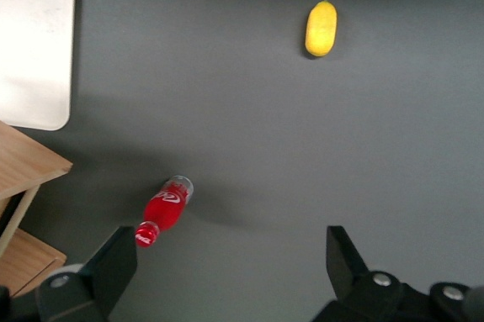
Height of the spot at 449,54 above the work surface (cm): 0.0
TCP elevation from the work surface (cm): 43.7
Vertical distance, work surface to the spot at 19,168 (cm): 23.5
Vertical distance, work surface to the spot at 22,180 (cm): 25.2
